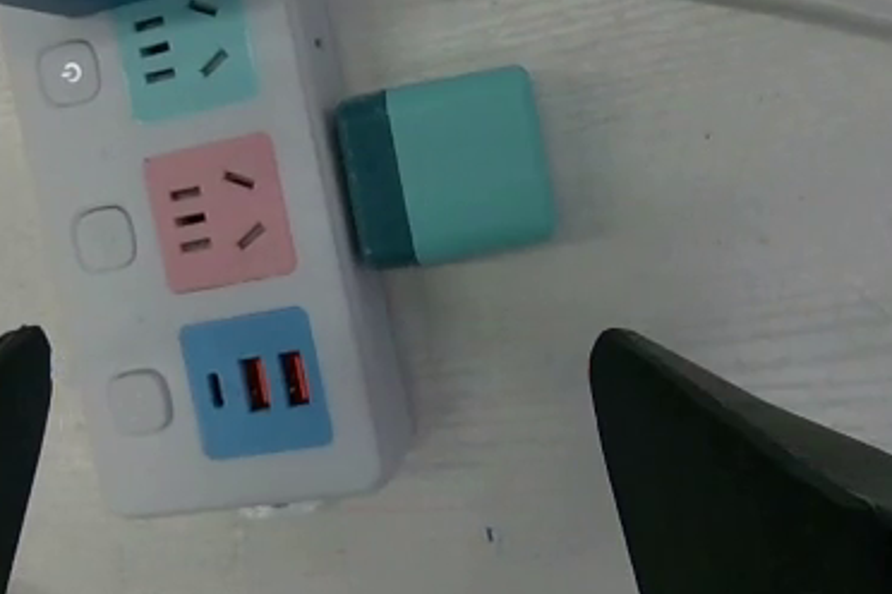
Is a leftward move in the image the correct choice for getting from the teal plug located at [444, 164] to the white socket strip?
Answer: yes
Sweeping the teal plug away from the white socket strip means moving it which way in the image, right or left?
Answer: right
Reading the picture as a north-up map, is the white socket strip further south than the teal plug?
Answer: yes
